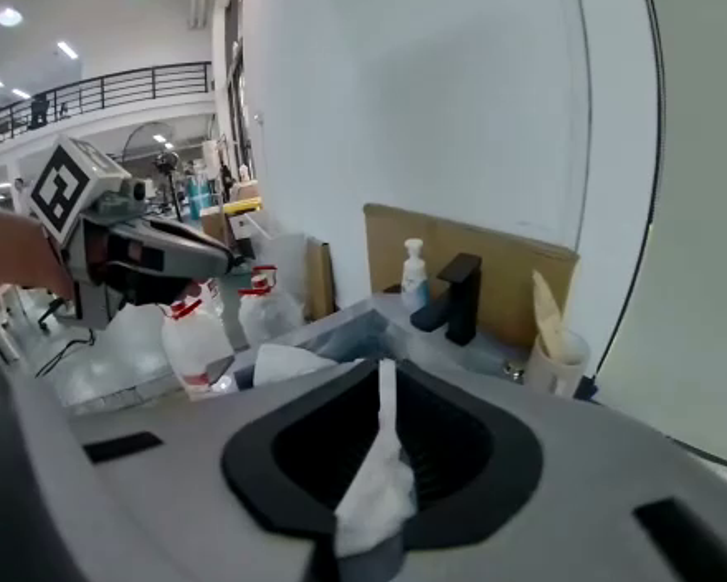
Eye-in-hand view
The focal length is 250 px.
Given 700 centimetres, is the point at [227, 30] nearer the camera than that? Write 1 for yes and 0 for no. 1
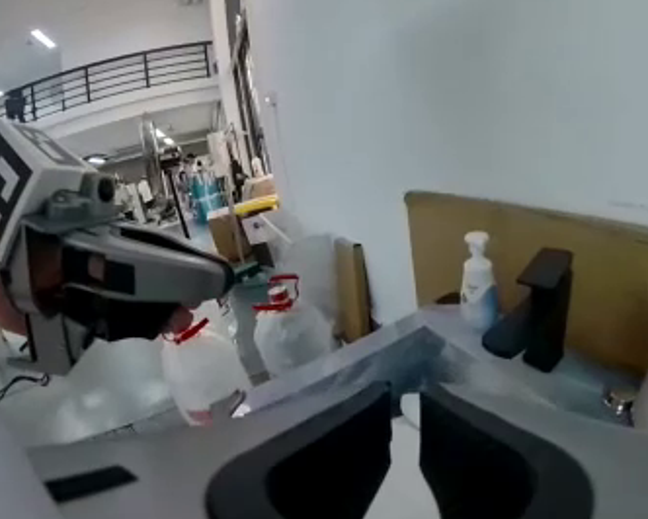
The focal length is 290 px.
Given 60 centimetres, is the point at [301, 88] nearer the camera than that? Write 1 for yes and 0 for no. 0
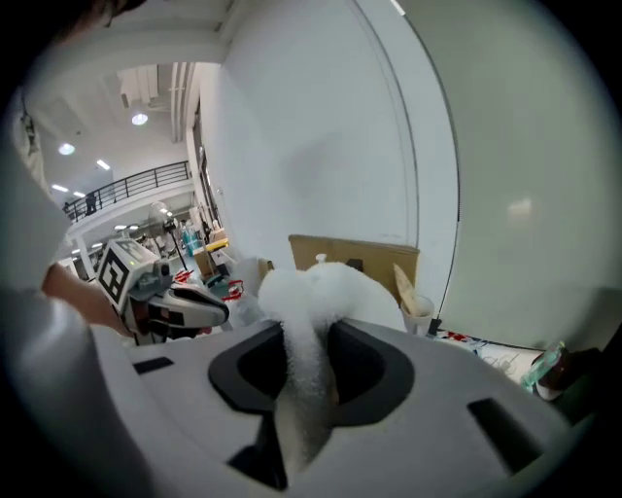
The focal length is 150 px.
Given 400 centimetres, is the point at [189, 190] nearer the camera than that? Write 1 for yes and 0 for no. 0
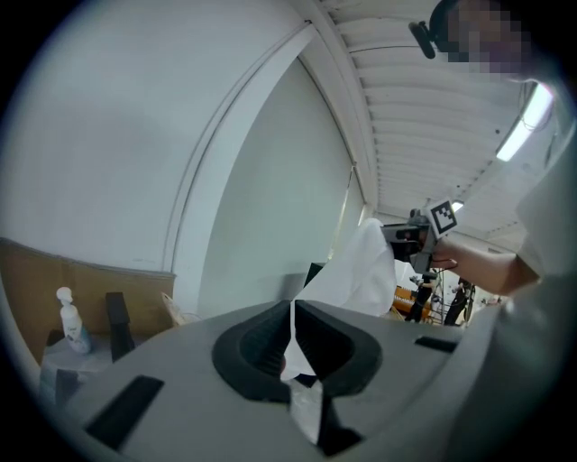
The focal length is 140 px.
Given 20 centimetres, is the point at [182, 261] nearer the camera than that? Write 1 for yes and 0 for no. 0
